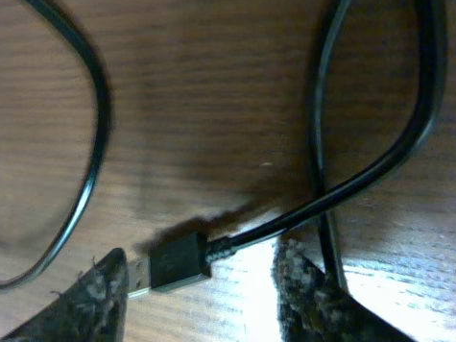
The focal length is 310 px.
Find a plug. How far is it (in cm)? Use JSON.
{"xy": [173, 268], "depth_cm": 10.1}
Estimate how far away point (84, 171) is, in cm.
11.6
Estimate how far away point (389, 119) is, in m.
0.076
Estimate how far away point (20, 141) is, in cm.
12.3
